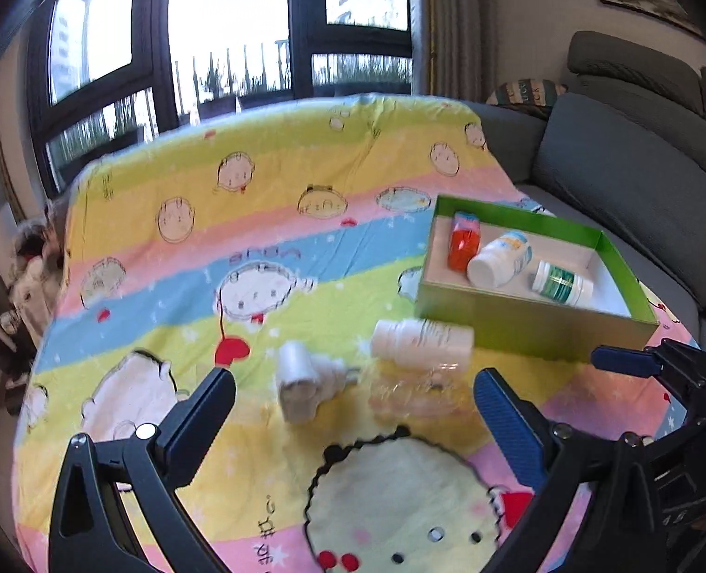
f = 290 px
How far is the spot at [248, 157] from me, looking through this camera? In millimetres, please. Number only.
476
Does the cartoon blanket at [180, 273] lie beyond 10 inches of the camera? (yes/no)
yes
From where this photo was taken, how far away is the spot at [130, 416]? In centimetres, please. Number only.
20.0
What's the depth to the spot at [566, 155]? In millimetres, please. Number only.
583
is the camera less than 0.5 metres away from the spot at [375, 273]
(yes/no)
yes
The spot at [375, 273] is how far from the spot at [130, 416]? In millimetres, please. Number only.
333
